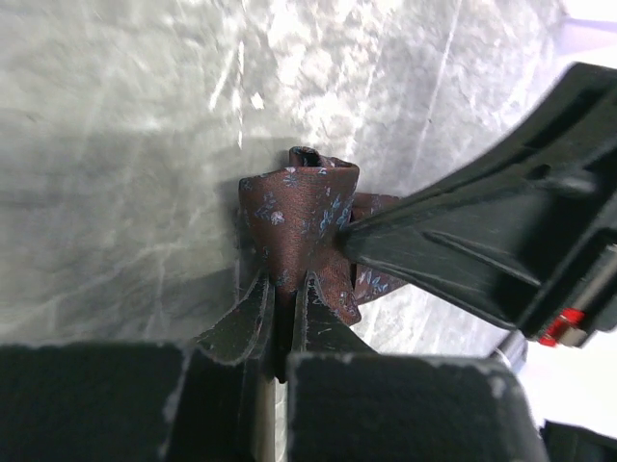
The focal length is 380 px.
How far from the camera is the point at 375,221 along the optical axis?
6.24 inches

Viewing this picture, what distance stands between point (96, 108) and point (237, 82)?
0.174 ft

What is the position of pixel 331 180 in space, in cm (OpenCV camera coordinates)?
(0.9, -1.9, 13.8)

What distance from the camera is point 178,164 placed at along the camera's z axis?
130 millimetres

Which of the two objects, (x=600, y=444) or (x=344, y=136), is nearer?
(x=344, y=136)

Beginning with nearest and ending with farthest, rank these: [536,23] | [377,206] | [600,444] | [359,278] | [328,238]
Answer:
[328,238] → [359,278] → [377,206] → [600,444] → [536,23]

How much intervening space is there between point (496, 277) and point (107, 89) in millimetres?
157

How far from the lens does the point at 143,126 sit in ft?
0.39

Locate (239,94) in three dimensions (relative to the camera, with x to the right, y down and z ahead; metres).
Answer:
(-0.026, -0.053, 0.144)

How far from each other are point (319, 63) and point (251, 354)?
147 mm

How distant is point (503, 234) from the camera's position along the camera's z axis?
147mm

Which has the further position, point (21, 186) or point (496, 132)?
point (496, 132)

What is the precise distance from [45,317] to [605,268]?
0.593 ft

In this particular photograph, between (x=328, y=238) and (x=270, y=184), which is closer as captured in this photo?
(x=270, y=184)

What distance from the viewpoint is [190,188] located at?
0.441ft

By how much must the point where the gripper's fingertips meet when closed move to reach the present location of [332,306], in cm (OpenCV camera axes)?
(1.7, 1.4, 1.6)

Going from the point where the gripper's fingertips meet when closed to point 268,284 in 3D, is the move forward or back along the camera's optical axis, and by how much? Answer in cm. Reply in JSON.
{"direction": "back", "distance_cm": 2.6}

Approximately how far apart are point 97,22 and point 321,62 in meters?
0.10

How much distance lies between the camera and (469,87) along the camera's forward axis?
0.31 meters

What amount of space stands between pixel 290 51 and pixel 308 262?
92mm

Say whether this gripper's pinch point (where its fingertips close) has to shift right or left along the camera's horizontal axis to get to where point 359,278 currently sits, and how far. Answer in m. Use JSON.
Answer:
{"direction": "right", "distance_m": 0.032}

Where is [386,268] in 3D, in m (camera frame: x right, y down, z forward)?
(0.033, 0.015, 0.160)

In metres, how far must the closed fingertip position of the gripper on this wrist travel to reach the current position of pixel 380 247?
0.04

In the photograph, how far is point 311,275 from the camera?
0.13m

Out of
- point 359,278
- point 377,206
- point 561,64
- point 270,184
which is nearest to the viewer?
point 270,184

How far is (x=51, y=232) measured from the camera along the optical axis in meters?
0.10

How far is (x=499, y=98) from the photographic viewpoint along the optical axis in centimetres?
37.7
